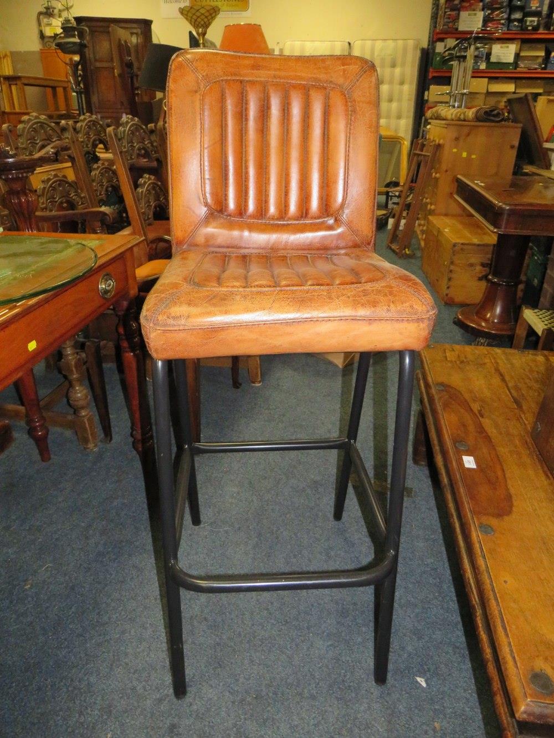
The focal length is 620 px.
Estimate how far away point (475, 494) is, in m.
1.373
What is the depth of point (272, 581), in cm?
121.1
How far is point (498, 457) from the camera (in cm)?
149.1
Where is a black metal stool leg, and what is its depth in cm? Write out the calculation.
Position in the image: (170, 522)
Opposite edges: (155, 359), (179, 696)
Span in the image = √((179 − 155)² + (696 − 359)²) = 338 px
Actual span ≈ 64.0 cm
Distance from the camera = focal length × actual span / span in the image = 620 × 64.0 / 338 = 117.4 cm
